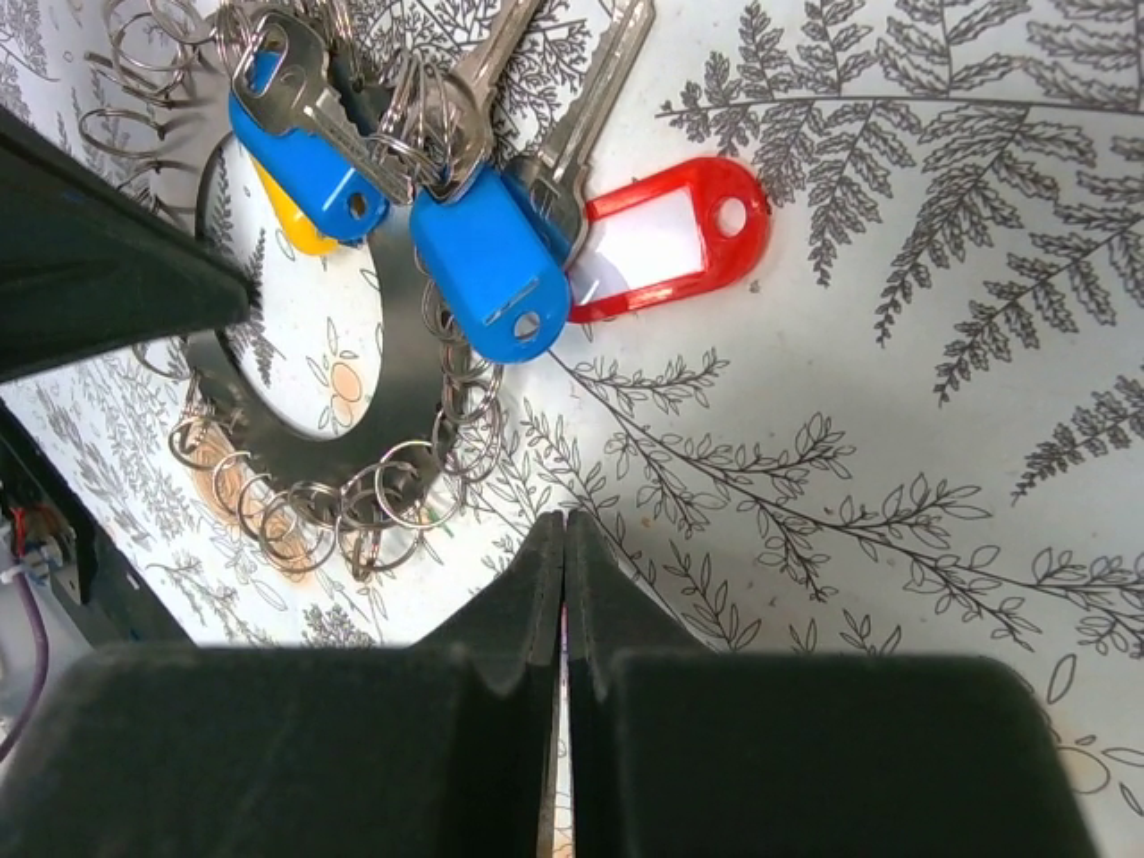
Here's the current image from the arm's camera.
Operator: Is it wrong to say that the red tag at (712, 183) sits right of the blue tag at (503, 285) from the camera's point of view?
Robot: No.
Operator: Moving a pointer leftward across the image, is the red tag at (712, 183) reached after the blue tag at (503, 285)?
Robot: No.
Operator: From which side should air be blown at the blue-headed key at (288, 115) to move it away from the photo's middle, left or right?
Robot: Right.
